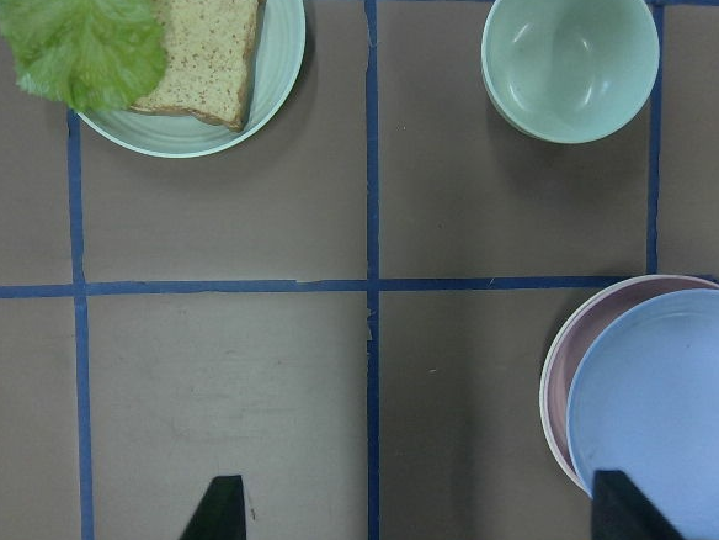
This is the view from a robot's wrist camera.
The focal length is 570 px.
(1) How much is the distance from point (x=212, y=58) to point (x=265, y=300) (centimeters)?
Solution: 19.5 centimeters
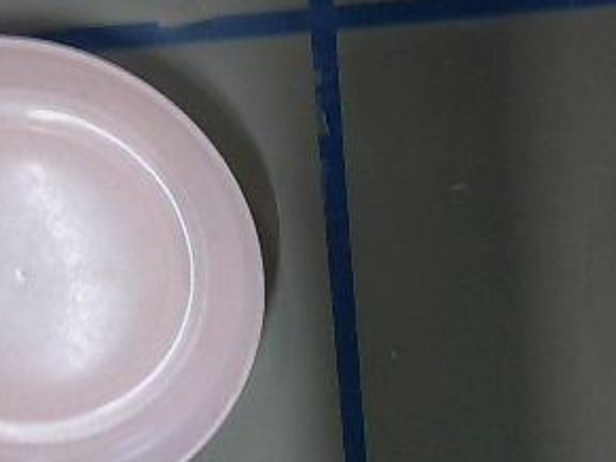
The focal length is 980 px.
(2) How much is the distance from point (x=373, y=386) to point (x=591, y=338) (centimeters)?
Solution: 9.6 centimeters
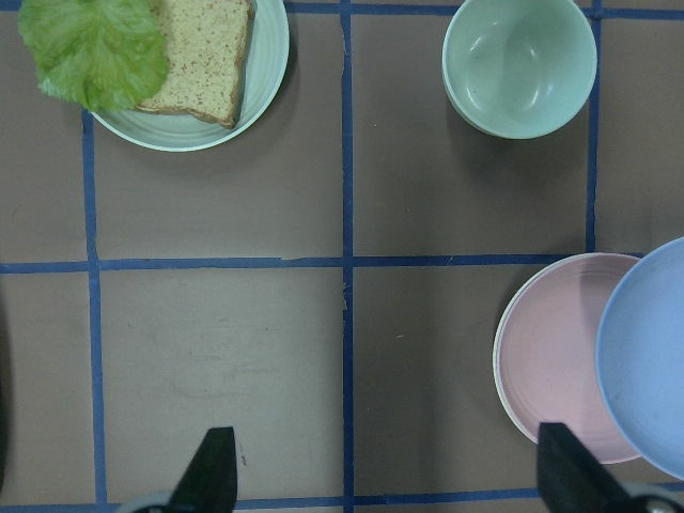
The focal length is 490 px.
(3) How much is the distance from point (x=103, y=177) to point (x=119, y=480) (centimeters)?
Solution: 29.3 centimeters
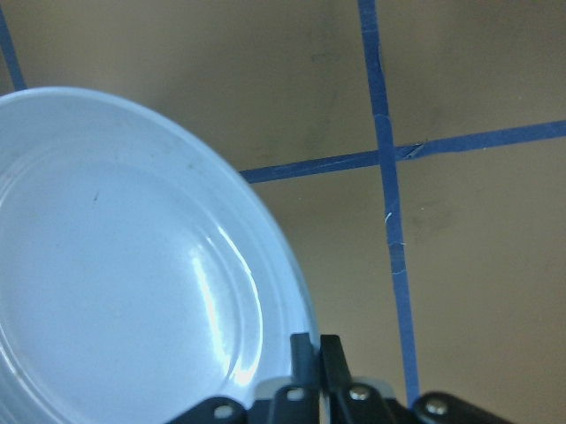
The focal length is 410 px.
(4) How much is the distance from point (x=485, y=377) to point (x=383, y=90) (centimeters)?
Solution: 22.3 centimeters
